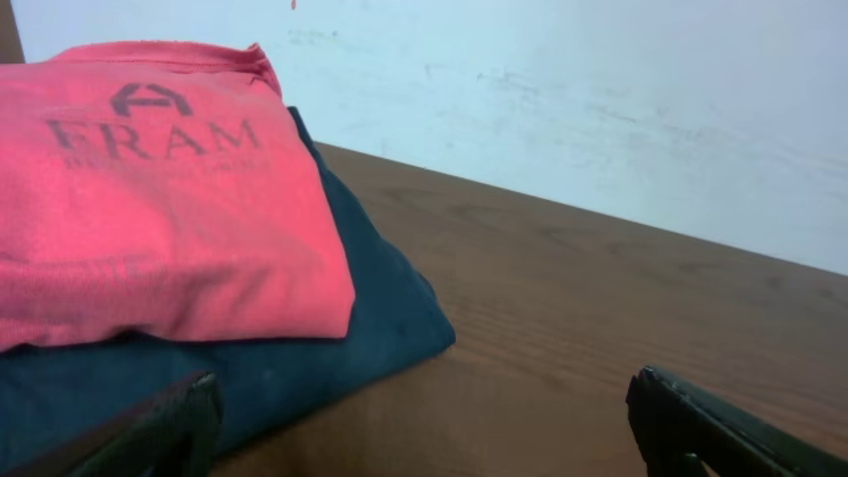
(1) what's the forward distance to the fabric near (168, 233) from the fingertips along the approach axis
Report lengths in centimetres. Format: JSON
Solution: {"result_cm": 9.3}
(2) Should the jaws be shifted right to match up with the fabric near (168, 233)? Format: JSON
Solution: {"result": false}
